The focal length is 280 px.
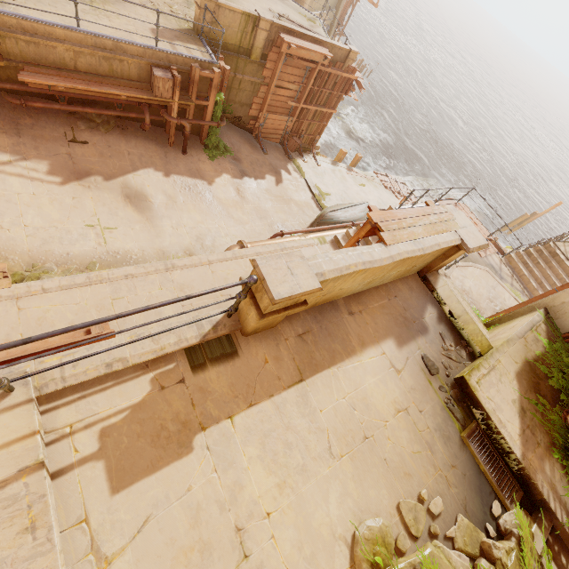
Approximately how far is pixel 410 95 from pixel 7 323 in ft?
194

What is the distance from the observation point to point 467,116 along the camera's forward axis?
56719mm

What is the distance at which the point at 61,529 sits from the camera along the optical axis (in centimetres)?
227

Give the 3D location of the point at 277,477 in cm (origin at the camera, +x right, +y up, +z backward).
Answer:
(-7, -208, -306)

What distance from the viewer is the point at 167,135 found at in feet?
36.9

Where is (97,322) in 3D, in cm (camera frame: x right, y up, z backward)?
(-139, -28, -212)

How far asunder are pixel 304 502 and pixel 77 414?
96.5 inches

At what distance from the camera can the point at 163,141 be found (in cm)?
1106

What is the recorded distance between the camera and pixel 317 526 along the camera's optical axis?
2986 mm

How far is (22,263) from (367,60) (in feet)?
194

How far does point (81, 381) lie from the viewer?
8.91 feet

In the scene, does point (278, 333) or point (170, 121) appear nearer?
point (278, 333)

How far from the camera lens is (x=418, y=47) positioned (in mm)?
74062

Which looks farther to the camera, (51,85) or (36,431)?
(51,85)

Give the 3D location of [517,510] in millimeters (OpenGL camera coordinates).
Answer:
(3113, -3018, -3795)

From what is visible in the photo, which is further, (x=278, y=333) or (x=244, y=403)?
(x=278, y=333)

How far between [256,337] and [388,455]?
90.6 inches

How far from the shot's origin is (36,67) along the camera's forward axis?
7.98 metres

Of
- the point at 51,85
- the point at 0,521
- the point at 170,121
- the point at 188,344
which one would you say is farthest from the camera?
the point at 170,121

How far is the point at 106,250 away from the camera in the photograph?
8070mm

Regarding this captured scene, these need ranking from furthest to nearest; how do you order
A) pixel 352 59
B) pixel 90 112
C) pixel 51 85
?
pixel 352 59
pixel 90 112
pixel 51 85

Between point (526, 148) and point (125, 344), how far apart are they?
295ft

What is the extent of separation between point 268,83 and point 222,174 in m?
5.15
